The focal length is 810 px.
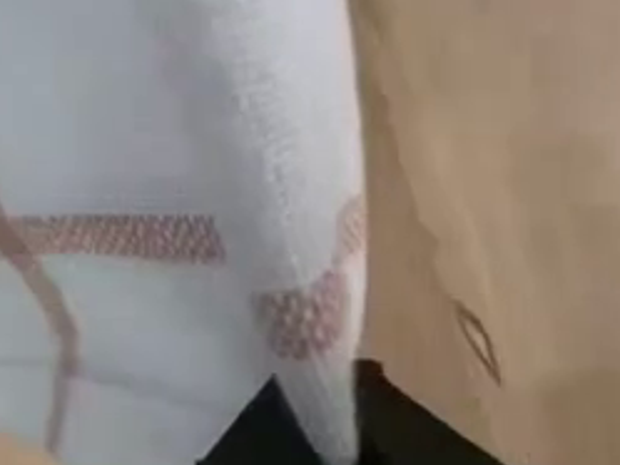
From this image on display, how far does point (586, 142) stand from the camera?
15.0 centimetres

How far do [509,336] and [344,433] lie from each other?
0.090m

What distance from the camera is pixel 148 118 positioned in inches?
5.15

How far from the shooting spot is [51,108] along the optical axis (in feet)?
0.425

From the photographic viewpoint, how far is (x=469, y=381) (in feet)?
0.558

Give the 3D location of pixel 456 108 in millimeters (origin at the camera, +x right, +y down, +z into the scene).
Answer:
(25, -22, 143)

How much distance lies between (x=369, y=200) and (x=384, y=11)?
0.034m

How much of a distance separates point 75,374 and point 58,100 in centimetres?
5.2

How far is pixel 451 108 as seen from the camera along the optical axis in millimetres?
143

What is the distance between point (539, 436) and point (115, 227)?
4.10 inches

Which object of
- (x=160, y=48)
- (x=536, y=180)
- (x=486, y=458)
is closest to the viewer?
(x=486, y=458)

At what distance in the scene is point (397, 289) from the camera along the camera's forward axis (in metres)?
0.158

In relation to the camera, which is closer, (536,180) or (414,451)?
(414,451)

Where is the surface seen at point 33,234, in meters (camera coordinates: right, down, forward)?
(-0.049, 0.000, 0.139)

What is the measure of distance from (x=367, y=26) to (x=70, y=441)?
0.316 ft

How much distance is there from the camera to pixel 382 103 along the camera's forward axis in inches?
5.55

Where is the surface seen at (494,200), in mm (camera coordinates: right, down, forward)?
(34, -6, 152)

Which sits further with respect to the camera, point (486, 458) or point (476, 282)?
point (476, 282)

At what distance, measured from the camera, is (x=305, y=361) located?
0.291ft

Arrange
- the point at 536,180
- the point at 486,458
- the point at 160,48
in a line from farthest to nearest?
the point at 536,180 → the point at 160,48 → the point at 486,458

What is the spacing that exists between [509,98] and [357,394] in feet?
0.240

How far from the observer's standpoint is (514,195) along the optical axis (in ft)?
0.500

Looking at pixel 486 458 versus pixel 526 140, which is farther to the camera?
pixel 526 140
